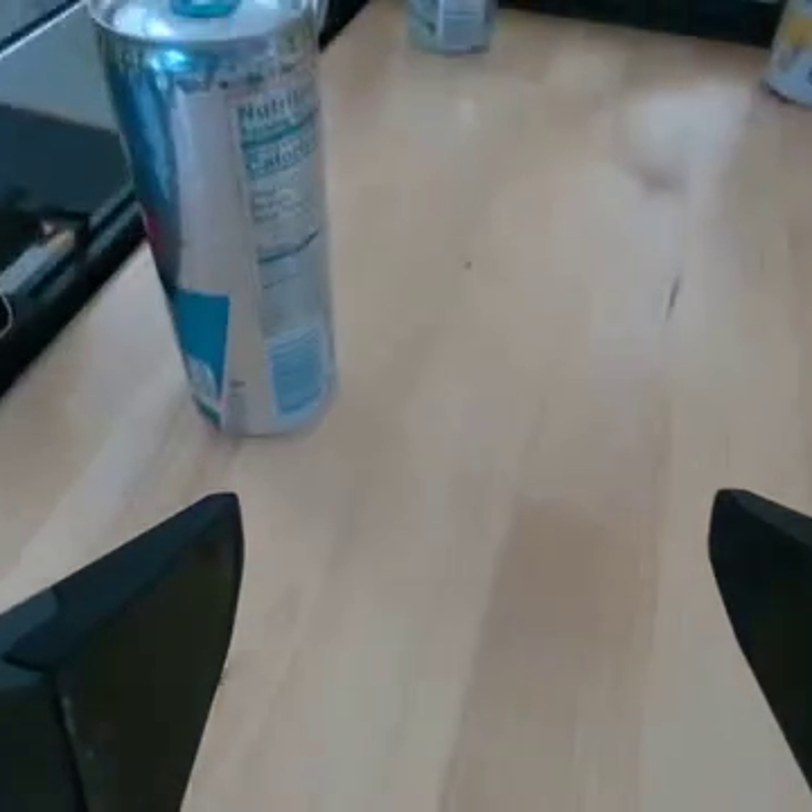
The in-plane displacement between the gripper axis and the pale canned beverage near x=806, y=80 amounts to 22.2 centimetres right and 8.5 centimetres up.
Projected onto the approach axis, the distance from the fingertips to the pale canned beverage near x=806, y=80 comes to 36.7 centimetres.
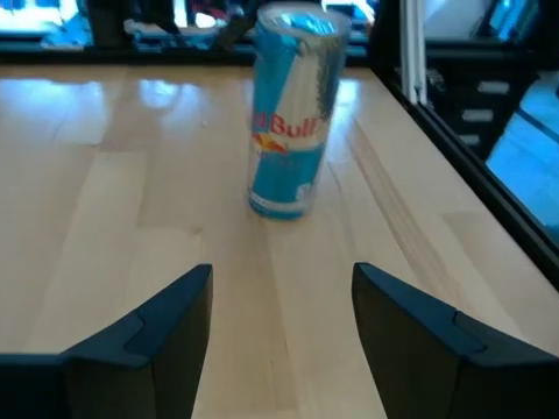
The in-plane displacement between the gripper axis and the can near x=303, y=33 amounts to 2.1 centimetres right and 7.7 centimetres up.
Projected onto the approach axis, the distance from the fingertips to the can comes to 12.3 centimetres.
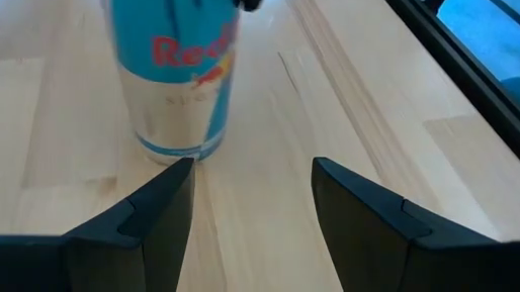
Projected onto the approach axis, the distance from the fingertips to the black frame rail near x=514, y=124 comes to 9.3 centimetres.
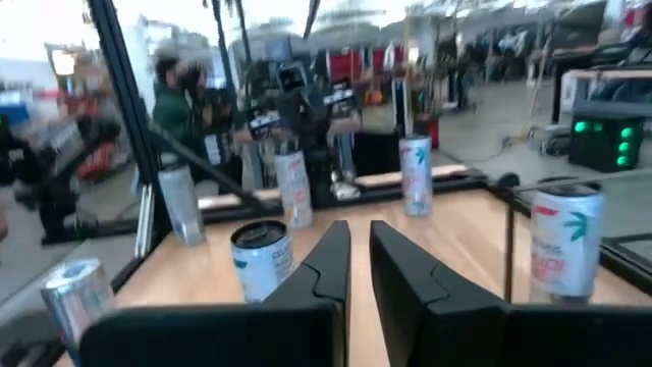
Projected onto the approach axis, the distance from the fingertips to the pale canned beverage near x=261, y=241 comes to 16.4 centimetres.
